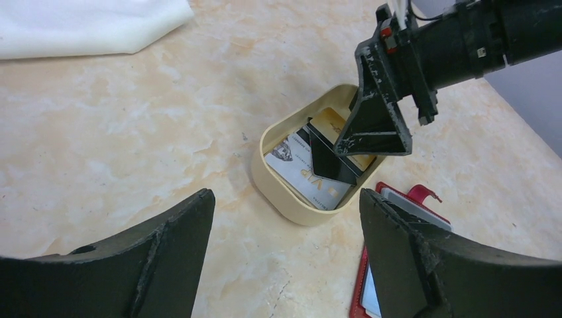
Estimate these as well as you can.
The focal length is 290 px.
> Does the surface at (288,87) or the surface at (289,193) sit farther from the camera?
the surface at (288,87)
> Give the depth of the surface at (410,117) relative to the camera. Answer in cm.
about 43.8 centimeters
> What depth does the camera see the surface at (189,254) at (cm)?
about 11.2 centimeters
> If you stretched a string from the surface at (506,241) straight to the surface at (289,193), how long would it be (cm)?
about 32.3 centimeters
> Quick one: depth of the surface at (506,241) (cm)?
about 37.0 centimeters
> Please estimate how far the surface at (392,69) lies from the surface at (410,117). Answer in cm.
about 24.2 centimeters
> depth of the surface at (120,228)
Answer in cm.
about 21.8 centimeters
